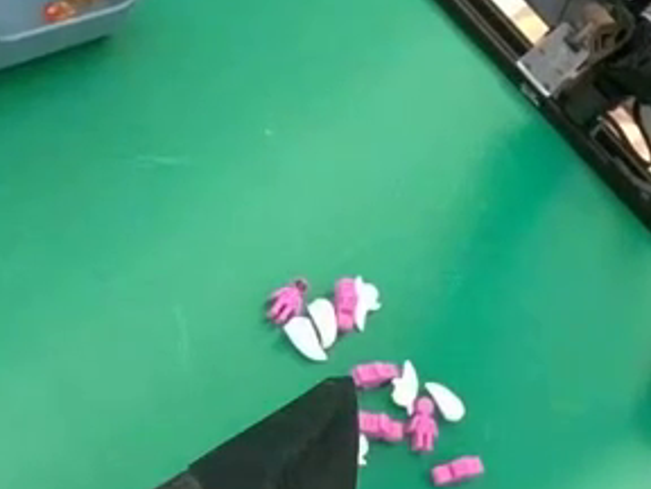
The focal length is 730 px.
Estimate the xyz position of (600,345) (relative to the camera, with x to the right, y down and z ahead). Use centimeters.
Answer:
(24.7, 9.0, 62.5)

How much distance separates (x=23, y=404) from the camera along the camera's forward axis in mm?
357

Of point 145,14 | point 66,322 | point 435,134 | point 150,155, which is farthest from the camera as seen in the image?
point 435,134

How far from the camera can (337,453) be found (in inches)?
3.50

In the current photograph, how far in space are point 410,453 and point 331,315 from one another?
10.1cm

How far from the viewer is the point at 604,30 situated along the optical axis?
2.288ft

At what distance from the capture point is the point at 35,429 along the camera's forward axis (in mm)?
353

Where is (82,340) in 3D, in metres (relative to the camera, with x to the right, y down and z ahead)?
(-0.119, 0.049, 0.388)

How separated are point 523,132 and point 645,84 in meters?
0.141

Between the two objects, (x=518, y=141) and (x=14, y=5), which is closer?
(x=14, y=5)

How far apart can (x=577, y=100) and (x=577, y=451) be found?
0.381 meters

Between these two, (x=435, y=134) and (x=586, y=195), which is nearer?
(x=435, y=134)

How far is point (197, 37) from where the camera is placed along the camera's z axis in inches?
22.01

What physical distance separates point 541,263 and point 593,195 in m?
0.173

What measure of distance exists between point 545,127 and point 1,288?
1.956 ft

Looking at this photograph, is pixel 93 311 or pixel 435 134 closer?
pixel 93 311

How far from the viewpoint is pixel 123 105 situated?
0.486 metres

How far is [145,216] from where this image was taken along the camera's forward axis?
45.0 centimetres

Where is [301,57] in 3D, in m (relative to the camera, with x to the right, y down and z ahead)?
(-0.016, -0.151, 0.615)

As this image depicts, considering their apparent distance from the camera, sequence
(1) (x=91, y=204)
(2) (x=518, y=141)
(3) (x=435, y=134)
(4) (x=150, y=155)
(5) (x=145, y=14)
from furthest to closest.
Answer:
(2) (x=518, y=141) → (3) (x=435, y=134) → (5) (x=145, y=14) → (4) (x=150, y=155) → (1) (x=91, y=204)

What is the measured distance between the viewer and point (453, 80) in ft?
2.400

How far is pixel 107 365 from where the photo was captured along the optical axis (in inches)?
15.26

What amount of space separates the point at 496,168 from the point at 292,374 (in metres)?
0.343
